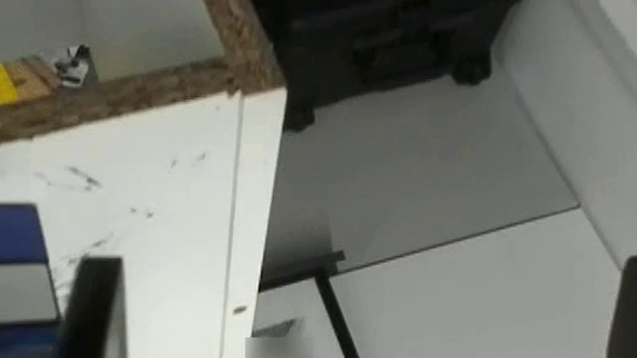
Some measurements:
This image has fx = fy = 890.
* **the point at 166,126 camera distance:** 24 cm
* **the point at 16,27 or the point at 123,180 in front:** the point at 123,180
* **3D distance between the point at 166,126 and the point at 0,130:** 4 cm
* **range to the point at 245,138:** 26 cm
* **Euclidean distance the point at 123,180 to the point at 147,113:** 3 cm
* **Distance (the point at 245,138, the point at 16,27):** 36 cm
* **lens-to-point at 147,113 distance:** 23 cm
